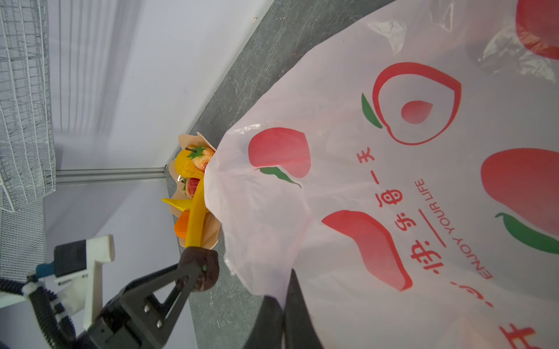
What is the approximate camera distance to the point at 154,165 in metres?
0.72

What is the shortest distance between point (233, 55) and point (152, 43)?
0.492 ft

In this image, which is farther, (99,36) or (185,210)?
(185,210)

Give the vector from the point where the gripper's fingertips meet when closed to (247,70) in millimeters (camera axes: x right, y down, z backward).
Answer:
(-67, -232, -292)

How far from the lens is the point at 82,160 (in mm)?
561

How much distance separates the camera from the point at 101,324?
18.7cm

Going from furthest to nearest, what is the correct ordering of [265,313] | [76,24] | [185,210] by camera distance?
[185,210]
[76,24]
[265,313]

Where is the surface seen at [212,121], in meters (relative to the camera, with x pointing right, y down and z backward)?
(-0.171, -0.108, -0.481)

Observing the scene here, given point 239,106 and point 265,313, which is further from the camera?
point 239,106

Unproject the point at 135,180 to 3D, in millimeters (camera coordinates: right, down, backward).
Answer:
(-532, 41, -710)

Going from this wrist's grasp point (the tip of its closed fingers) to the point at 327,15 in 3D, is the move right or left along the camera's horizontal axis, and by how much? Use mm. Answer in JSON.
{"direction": "right", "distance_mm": 64}

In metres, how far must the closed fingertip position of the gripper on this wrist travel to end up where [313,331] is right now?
0.04

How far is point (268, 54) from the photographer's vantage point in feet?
1.14

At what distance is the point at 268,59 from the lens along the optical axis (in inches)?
13.61

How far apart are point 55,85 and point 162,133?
233 mm

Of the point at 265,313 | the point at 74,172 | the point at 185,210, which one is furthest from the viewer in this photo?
the point at 74,172

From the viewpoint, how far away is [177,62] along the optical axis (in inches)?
16.29

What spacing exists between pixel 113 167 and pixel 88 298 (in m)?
0.58

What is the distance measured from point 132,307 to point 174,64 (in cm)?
40.9

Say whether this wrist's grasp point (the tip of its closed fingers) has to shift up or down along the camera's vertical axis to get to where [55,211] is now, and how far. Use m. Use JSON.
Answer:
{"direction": "down", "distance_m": 0.064}

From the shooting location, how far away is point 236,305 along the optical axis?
17.02 inches

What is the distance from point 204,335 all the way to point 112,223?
1.404ft

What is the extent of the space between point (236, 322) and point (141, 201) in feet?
1.71

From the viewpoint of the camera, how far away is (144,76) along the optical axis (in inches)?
16.31

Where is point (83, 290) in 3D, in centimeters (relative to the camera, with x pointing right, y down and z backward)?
(-21.0, 12.1, -20.7)

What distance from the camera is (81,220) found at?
1.896ft
